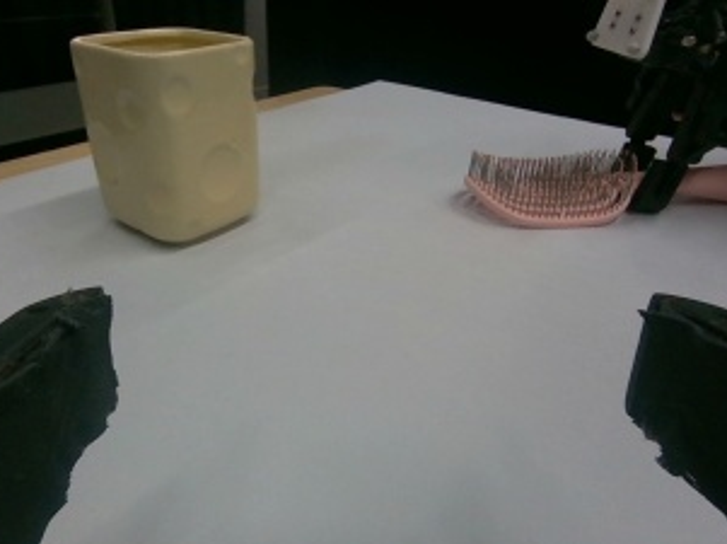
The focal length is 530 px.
[request] Does a 0.05 m opening suffice to grasp the cream square cup across its width? (yes/no)
[reply] no
[request] Figure out whether the pink hairbrush or the cream square cup is nearer the camera.
[reply] the cream square cup
